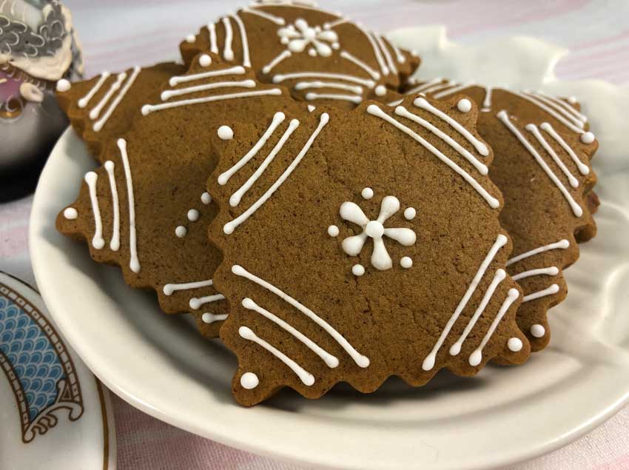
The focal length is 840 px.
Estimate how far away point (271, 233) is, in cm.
20.8
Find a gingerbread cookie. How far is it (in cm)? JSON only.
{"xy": [361, 249], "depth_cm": 20.5}
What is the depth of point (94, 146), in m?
0.246
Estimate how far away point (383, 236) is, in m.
0.206
